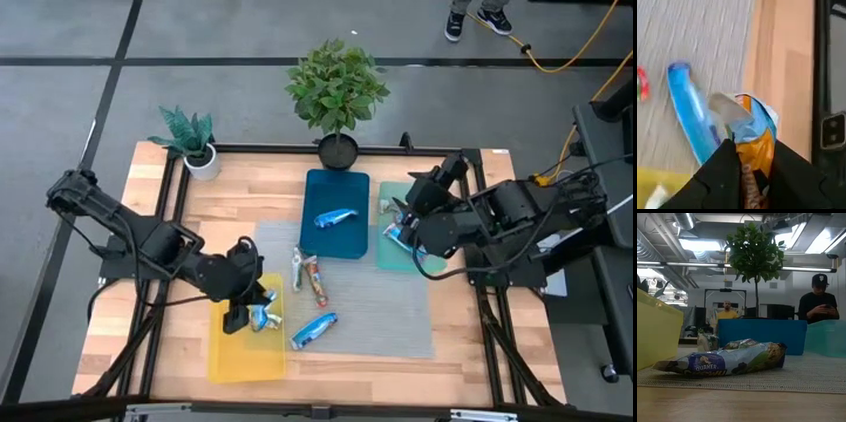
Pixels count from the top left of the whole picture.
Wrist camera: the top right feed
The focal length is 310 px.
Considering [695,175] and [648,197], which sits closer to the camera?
[695,175]

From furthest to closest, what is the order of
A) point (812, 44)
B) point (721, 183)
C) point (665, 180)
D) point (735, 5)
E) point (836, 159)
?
point (812, 44), point (735, 5), point (836, 159), point (665, 180), point (721, 183)

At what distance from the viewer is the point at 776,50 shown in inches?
18.15

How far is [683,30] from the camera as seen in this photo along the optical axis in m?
0.407

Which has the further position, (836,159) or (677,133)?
(836,159)

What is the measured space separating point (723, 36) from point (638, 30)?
11.8 cm

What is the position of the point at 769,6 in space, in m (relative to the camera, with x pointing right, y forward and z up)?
(0.043, 0.485, 0.154)

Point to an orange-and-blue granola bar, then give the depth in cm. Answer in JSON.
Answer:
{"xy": [752, 172], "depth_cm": 8.7}

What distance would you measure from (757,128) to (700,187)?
31mm

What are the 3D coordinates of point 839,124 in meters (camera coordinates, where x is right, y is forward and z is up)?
(0.123, 0.405, -0.024)

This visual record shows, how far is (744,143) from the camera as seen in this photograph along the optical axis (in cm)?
9.0

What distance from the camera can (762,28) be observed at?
0.465 metres

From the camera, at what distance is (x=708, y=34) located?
0.422 metres

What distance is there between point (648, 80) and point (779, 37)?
0.214 metres

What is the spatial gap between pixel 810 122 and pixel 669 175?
0.733ft

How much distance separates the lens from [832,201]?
0.210 feet

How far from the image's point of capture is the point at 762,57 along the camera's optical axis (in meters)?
0.447

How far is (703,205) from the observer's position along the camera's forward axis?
6.1 cm
